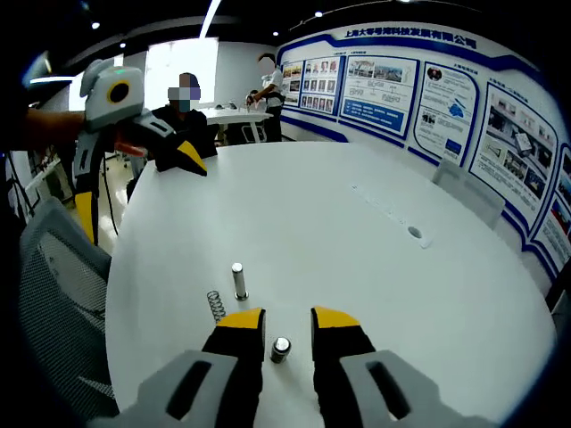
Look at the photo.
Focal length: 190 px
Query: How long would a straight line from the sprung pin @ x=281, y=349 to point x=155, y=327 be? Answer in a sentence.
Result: Between the sprung pin @ x=281, y=349 and point x=155, y=327, the distance is 159 mm.
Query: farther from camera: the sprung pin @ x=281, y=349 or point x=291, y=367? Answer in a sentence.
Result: Of the sprung pin @ x=281, y=349 and point x=291, y=367, the one sitting further away is point x=291, y=367.
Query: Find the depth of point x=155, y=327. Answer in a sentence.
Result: Looking through the camera, point x=155, y=327 is about 155 mm away.
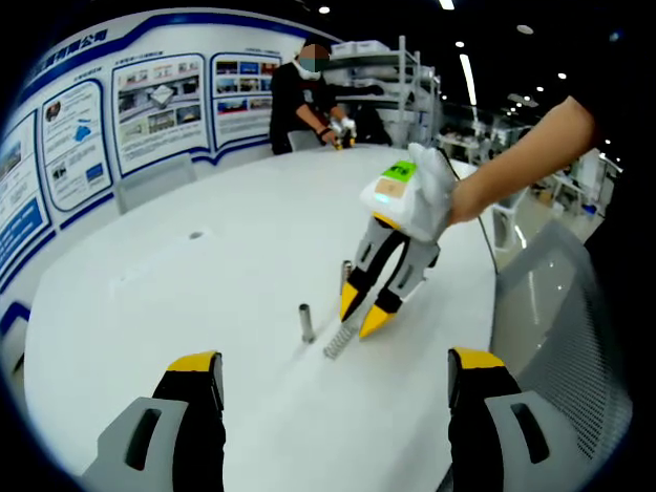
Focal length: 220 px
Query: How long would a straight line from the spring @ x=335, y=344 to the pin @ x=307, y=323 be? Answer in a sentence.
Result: Between the spring @ x=335, y=344 and the pin @ x=307, y=323, the distance is 44 mm.
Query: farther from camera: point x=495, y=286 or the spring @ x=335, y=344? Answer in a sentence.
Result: Of point x=495, y=286 and the spring @ x=335, y=344, the one sitting further away is point x=495, y=286.
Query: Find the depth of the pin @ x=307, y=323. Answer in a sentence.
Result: Looking through the camera, the pin @ x=307, y=323 is about 227 mm away.
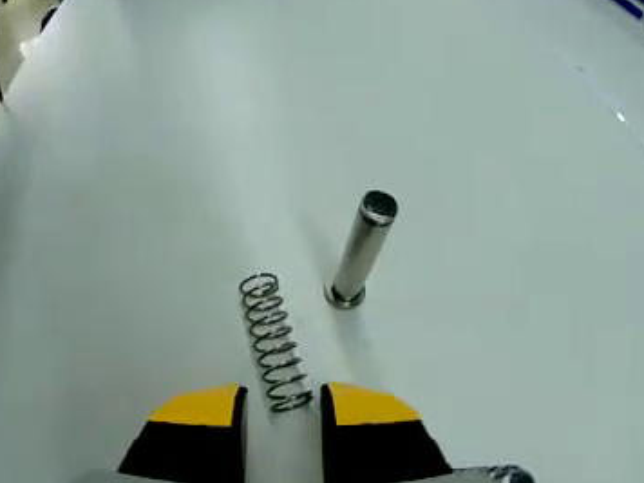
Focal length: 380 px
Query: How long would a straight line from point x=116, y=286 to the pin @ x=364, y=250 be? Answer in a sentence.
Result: Between point x=116, y=286 and the pin @ x=364, y=250, the distance is 104 mm.
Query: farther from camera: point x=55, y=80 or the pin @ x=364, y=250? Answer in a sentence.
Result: Of point x=55, y=80 and the pin @ x=364, y=250, the one sitting further away is point x=55, y=80.
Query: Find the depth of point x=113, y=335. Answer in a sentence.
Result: Looking through the camera, point x=113, y=335 is about 133 mm away.
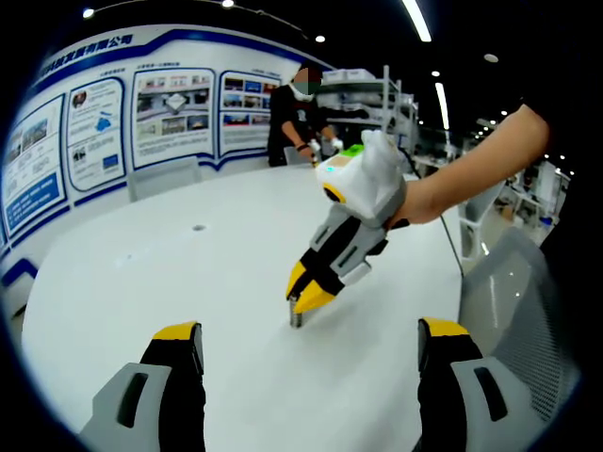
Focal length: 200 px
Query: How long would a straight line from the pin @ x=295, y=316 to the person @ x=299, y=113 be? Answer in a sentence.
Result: Between the pin @ x=295, y=316 and the person @ x=299, y=113, the distance is 1523 mm.
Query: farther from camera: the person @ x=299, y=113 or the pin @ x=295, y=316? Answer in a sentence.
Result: Of the person @ x=299, y=113 and the pin @ x=295, y=316, the one sitting further away is the person.
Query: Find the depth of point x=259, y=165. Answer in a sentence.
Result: Looking through the camera, point x=259, y=165 is about 2582 mm away.
